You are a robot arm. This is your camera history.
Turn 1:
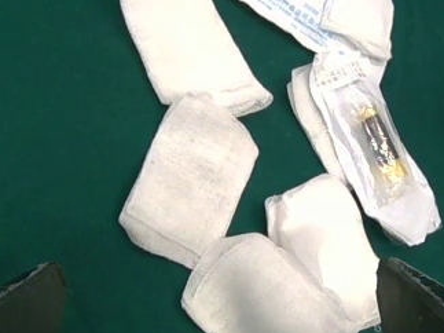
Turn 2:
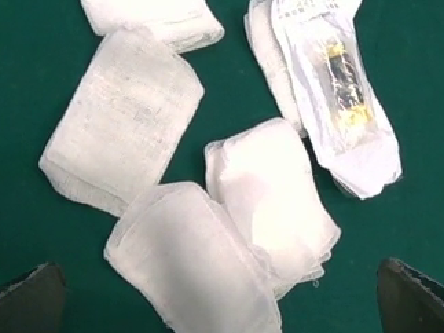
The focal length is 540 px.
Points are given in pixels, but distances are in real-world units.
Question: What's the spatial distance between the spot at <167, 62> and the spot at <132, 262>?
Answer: Approximately 8.3 centimetres.

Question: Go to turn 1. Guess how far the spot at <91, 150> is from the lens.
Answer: 22.3 centimetres from the camera.

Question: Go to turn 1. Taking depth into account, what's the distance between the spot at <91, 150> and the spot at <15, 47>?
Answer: My estimate is 5.2 centimetres.

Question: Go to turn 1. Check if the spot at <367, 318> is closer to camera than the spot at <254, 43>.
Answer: yes

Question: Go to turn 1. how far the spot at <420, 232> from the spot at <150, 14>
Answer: Close to 17.8 centimetres.

